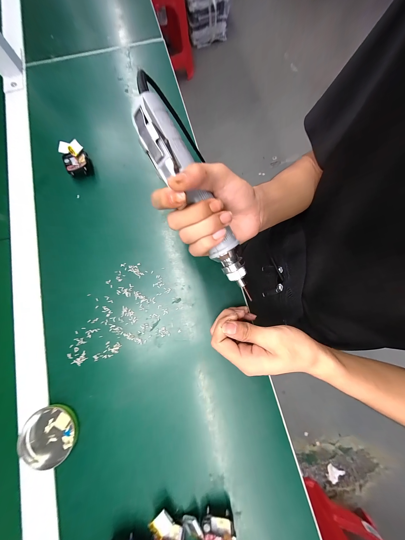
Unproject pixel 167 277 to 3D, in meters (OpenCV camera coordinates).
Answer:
(-0.054, 0.012, 0.272)

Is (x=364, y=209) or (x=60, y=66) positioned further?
(x=60, y=66)

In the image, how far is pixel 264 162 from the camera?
126.1 cm

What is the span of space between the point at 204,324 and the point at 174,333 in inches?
1.82

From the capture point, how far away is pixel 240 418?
0.766 ft

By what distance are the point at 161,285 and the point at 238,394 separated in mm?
186

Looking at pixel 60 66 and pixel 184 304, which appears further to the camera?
pixel 60 66

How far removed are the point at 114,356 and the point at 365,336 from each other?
1.428ft

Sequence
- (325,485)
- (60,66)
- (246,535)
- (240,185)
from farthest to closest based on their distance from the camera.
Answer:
(325,485) > (60,66) > (246,535) > (240,185)

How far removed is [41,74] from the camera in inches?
13.94

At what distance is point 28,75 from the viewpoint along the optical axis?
334mm

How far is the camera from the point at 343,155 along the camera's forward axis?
243 mm

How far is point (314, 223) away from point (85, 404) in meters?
0.442

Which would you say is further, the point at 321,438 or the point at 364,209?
the point at 321,438

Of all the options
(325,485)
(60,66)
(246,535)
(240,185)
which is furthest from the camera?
(325,485)

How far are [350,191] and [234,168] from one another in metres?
1.690

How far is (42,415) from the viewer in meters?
0.231

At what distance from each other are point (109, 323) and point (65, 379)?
0.297 feet

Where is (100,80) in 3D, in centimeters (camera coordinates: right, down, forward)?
(-22.1, -40.8, 37.6)

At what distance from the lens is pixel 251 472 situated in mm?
220

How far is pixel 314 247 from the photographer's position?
1.027ft

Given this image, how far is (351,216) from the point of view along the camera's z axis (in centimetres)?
27.4

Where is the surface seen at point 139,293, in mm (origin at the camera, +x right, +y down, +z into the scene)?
(-96, 36, 266)
